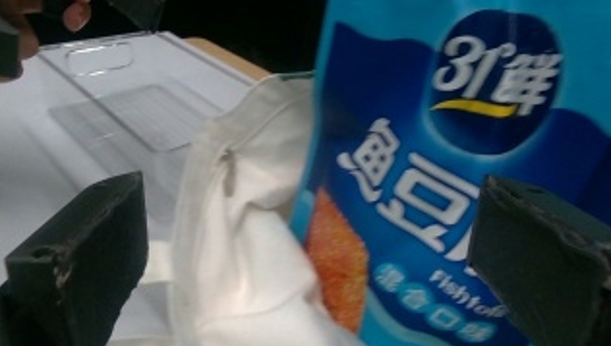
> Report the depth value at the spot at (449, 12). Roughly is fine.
192 mm
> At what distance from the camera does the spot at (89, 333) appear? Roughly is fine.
66 mm
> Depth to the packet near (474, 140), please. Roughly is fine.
196 mm
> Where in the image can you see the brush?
Not found
